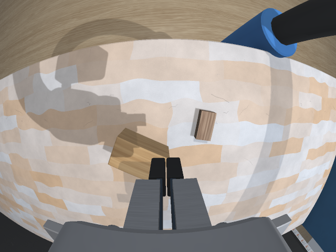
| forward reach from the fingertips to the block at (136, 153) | 5 cm. |
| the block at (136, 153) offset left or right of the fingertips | Left 3 cm. |
